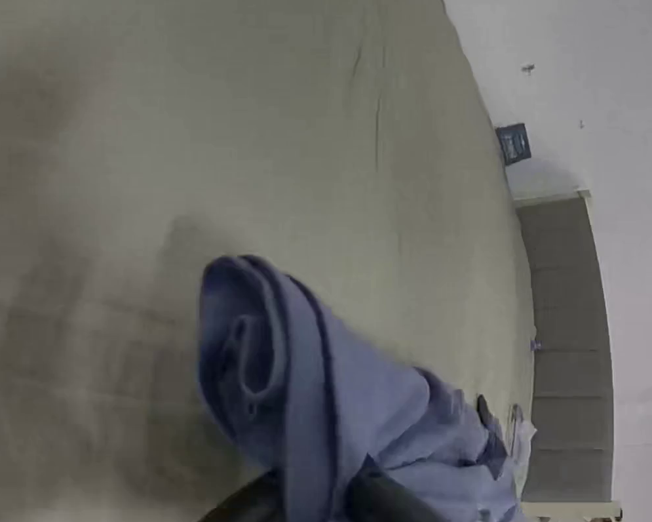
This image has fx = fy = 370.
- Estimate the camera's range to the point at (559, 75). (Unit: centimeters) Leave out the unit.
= 95.9
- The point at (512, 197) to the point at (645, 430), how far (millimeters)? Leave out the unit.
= 5153
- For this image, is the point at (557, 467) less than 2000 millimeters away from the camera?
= yes
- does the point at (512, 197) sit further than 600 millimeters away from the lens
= yes
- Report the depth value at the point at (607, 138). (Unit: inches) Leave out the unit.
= 42.8
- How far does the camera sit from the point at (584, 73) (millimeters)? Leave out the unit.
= 919
